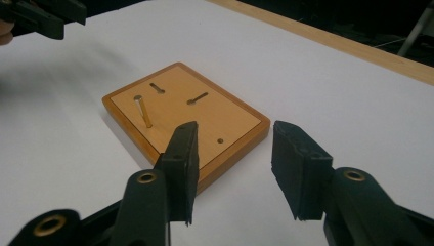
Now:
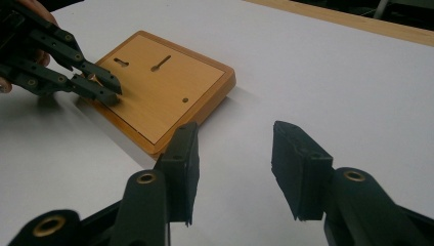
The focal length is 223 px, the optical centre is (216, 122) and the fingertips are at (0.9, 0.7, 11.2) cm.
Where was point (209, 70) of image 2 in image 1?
[246, 115]
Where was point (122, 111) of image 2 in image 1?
[151, 135]
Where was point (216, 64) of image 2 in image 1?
[253, 111]
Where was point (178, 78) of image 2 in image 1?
[214, 115]
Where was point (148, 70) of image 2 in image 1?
[184, 102]
